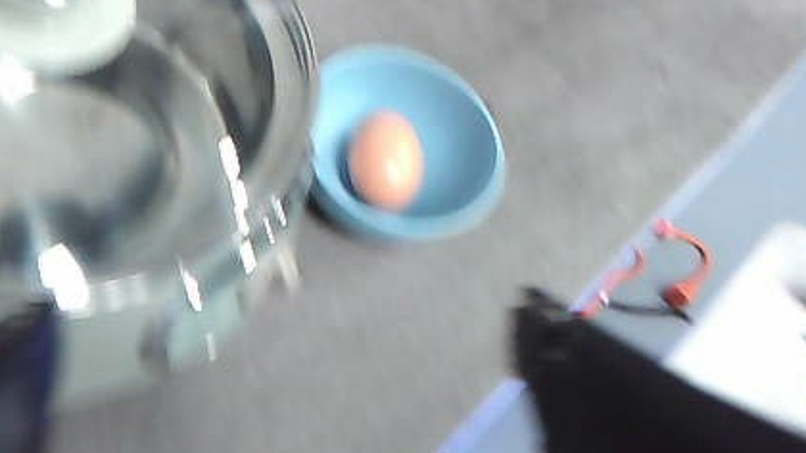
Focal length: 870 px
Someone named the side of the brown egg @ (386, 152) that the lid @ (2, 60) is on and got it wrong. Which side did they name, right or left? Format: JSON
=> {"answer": "right"}
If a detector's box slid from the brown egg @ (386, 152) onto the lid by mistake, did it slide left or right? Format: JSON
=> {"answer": "left"}
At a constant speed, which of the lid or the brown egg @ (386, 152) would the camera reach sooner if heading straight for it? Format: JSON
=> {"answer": "the lid"}
